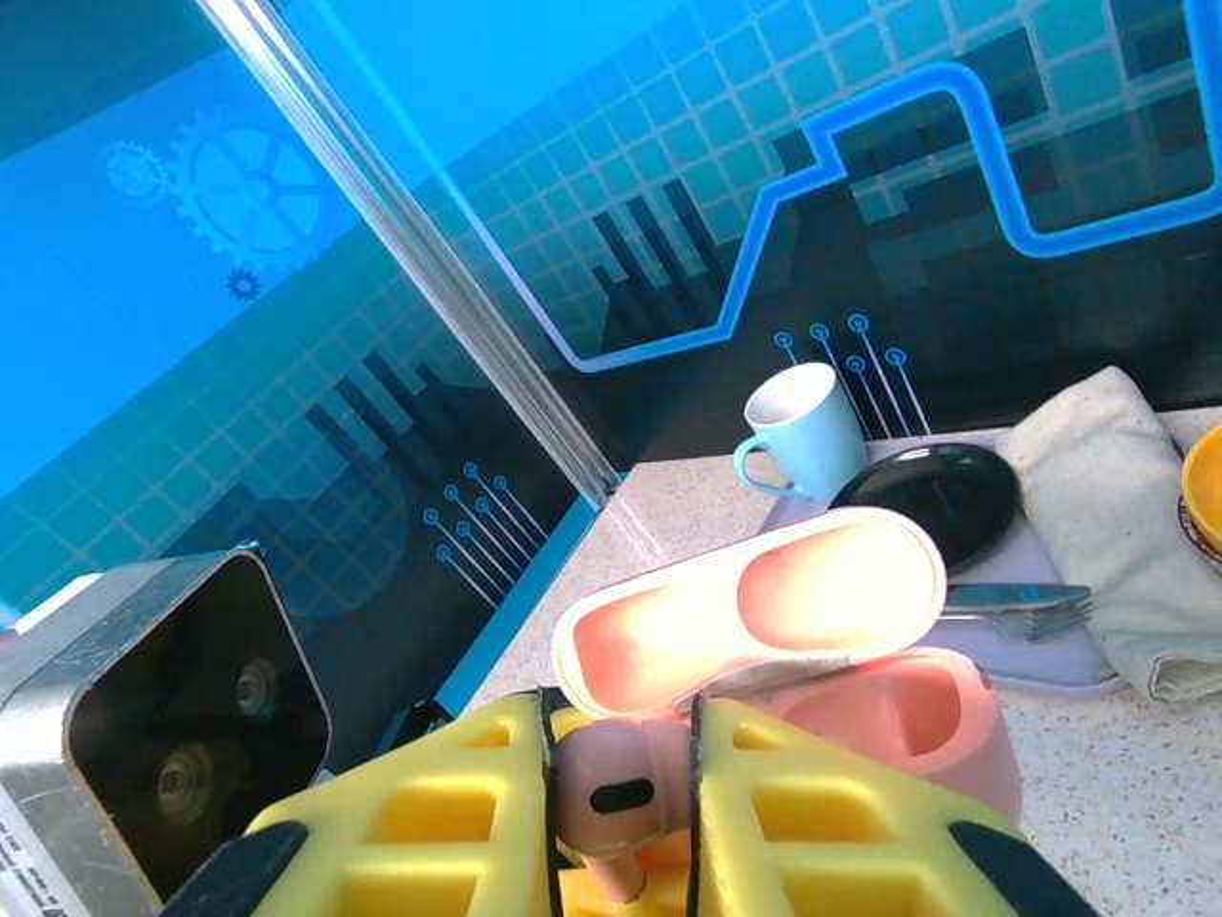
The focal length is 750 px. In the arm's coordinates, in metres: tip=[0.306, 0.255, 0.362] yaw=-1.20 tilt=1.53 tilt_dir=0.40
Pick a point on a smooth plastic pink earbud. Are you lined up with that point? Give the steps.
Smooth plastic pink earbud: at (621, 788)
Going straight down, the gripper lands at: (624, 744)
Offset right in the image ~ 0.002 m
Offset up in the image ~ -0.011 m
Image right, in the arm's axes = (cos(yaw), sin(yaw)) = (cos(-1.20), sin(-1.20)) = (0.362, -0.932)
Image up, in the arm's axes = (-sin(yaw), cos(yaw)) = (0.932, 0.362)
Move = offset right * image right + offset up * image up = 0.002 * (0.362, -0.932) + (-0.011) * (0.932, 0.362) = (-0.010, -0.006) m
Target = tip + move = (0.306, 0.255) + (-0.010, -0.006) = (0.296, 0.249) m
Distance to move = sqrt((-0.010)**2 + (-0.006)**2) = 0.012 m
Lined up (within 0.02 m)? 0.012 < 0.02, so yes
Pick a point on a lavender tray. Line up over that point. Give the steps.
Lavender tray: at (1066, 667)
Going straight down, the gripper lands at: (624, 744)
Offset right in the image ~ 0.095 m
Offset up in the image ~ 0.257 m
Image right, in the arm's axes = (cos(yaw), sin(yaw)) = (cos(-1.20), sin(-1.20)) = (0.362, -0.932)
Image up, in the arm's axes = (-sin(yaw), cos(yaw)) = (0.932, 0.362)
Move = offset right * image right + offset up * image up = 0.095 * (0.362, -0.932) + 0.257 * (0.932, 0.362) = (0.274, 0.004) m
Target = tip + move = (0.306, 0.255) + (0.274, 0.004) = (0.580, 0.259) m
Distance to move = sqrt(0.274**2 + 0.004**2) = 0.274 m
Lined up already (within 0.02 m)? 0.274 >= 0.02, so no
